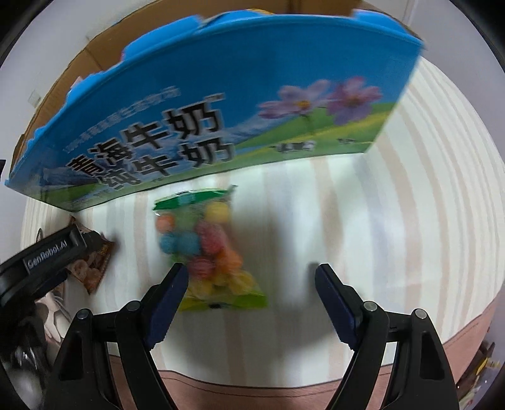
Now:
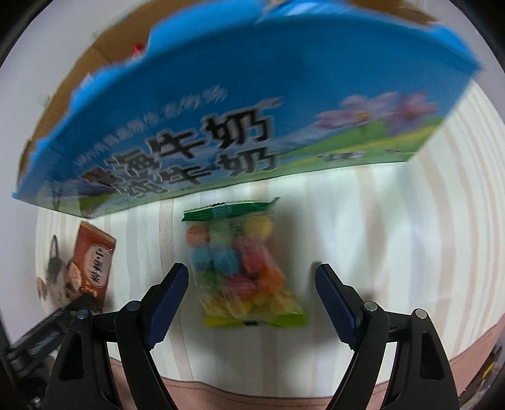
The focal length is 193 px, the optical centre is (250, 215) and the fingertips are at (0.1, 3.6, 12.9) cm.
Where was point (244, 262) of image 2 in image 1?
[203, 243]
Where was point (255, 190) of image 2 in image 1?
[218, 181]
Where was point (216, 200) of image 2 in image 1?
[182, 190]
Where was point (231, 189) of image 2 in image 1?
[197, 181]
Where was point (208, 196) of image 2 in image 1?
[176, 188]
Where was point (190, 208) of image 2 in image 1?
[160, 198]
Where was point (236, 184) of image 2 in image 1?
[201, 176]
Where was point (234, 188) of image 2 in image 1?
[199, 180]
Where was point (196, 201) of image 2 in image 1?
[166, 192]
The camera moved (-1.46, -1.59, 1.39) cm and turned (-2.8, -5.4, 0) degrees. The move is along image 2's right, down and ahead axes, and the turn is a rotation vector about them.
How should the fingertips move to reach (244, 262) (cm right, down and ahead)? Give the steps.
Same point in image 1: (203, 243)
Lens distortion: small
Without the rotation = (203, 243) rotated by (2.8, 5.4, 0) degrees = (222, 233)
Parallax in y = 233 - 262 = -29 px
Pixels from centre = 233 - 215 = 18 px
Depth = (focal length × move down - pixels from centre × move ahead) / parallax = (193 × (-1.59) - 18 × 1.39) / (-29) = (-306.87 - 25.02) / (-29) = -331.89 / (-29) = 11.4 cm
Right of the camera = (x - centre x) × depth / focal length = (244 - 250) × 11.4 / 193 = -0.4 cm
Down from the camera = (y - centre y) × depth / focal length = (262 - 215) × 11.4 / 193 = 2.8 cm
Offset = (right, down, depth) - fingertips = (-0.4, 2.8, 11.4) - (0.1, 3.6, 12.9) = (-0.5, -0.8, -1.5) cm
Between the fingers? maybe
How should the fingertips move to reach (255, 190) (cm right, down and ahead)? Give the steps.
Same point in image 1: (218, 181)
Lens distortion: small
Without the rotation = (218, 181) rotated by (2.8, 5.4, 0) degrees = (236, 172)
Parallax in x = 236 - 255 = -19 px
Pixels from centre = 236 - 250 = -14 px
Depth = (focal length × move right - pixels from centre × move ahead) / parallax = (193 × (-1.46) - (-14) × 1.39) / (-19) = (-281.78 - (-19.46)) / (-19) = -262.32 / (-19) = 13.8 cm
Right of the camera = (x - centre x) × depth / focal length = (255 - 250) × 13.8 / 193 = 0.4 cm
Down from the camera = (y - centre y) × depth / focal length = (190 - 215) × 13.8 / 193 = -1.8 cm
Offset = (right, down, depth) - fingertips = (0.4, -1.8, 13.8) - (0.1, 3.6, 12.9) = (0.3, -5.4, 0.9) cm
Between the fingers? no
